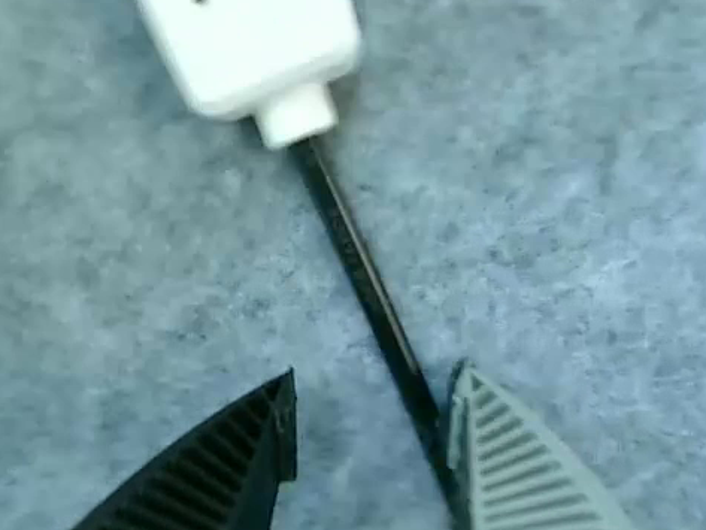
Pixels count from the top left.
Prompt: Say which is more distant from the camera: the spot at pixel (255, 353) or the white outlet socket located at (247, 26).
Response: spot at pixel (255, 353)

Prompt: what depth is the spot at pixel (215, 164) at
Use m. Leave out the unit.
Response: 0.12

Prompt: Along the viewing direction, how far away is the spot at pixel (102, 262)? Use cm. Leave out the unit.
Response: 12

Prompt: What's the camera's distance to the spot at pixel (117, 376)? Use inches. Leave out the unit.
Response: 5

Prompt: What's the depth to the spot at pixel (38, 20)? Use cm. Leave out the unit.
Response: 12

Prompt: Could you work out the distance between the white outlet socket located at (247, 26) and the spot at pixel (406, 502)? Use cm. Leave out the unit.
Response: 8

